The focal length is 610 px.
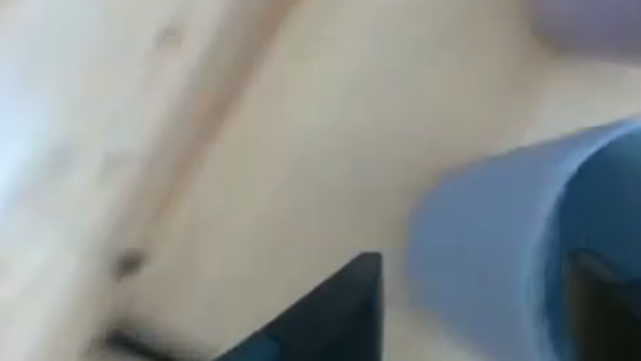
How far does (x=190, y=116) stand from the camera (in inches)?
14.13

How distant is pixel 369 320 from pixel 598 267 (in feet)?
0.122

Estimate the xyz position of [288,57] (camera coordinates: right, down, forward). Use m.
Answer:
(-0.011, -0.044, 0.221)

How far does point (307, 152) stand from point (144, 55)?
169 millimetres

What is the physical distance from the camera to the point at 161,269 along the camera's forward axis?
0.690 feet

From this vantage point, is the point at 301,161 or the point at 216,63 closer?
the point at 301,161

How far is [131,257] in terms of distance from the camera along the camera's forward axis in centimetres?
35.0

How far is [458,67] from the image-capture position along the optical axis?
24.0 cm

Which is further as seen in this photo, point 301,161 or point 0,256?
point 0,256

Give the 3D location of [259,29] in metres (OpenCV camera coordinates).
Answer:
(-0.034, -0.089, 0.370)

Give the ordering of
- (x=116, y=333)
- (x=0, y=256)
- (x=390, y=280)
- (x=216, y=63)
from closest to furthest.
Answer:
(x=116, y=333) < (x=390, y=280) < (x=0, y=256) < (x=216, y=63)

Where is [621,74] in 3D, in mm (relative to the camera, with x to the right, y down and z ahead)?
(139, -49, 265)

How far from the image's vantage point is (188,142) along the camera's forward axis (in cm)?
35.9

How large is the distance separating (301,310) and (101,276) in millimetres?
288

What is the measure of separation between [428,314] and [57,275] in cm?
20.5

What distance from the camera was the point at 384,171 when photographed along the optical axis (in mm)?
231

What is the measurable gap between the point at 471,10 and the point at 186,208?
0.441 ft

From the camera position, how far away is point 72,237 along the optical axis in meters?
0.342

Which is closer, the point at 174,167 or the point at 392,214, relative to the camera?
the point at 392,214

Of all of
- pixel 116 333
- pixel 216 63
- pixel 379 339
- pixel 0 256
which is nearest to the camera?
pixel 379 339

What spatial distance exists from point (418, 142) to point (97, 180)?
191 millimetres

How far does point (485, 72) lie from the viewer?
0.798 ft

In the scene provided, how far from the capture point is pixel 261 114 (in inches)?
8.59
